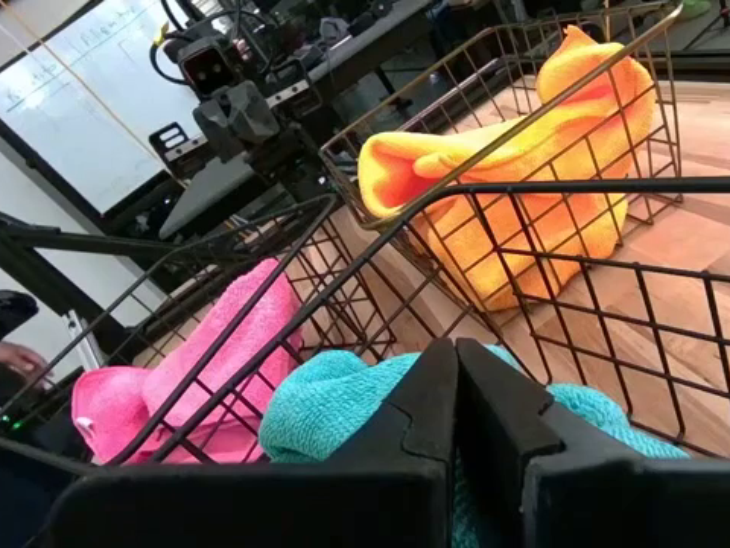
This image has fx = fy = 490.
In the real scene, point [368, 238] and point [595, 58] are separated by 12.9 in, point to point.
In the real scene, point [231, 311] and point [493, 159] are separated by 9.1 in, point to point.
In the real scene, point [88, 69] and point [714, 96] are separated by 149.5 in, point to point.
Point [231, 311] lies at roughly 15.8 in from the camera.
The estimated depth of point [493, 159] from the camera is 11.8 in.
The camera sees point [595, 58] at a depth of 12.4 in.
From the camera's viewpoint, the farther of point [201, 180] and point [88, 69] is point [88, 69].
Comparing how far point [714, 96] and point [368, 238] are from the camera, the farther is point [368, 238].
